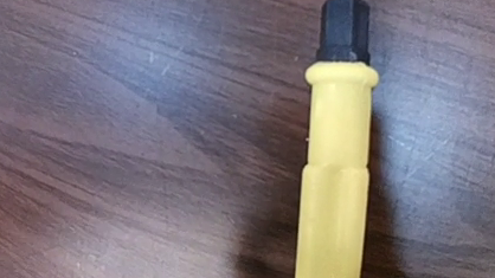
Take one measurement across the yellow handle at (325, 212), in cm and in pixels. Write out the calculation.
True span ~ 1.6 cm
Opposite edges: (300, 211), (365, 215)
Span in pixels = sqrt((365 - 300)**2 + (215 - 211)**2) = 65 px
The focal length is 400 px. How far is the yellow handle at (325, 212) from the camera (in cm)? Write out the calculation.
Distance from the camera = focal length * true span / span in pixels = 400 * 1.6 / 65 = 9.8 cm
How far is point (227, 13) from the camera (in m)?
0.12
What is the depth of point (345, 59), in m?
0.10
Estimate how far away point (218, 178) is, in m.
0.12
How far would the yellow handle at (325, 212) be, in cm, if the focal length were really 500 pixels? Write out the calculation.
Distance from the camera = focal length * true span / span in pixels = 500 * 1.6 / 65 = 12.3 cm
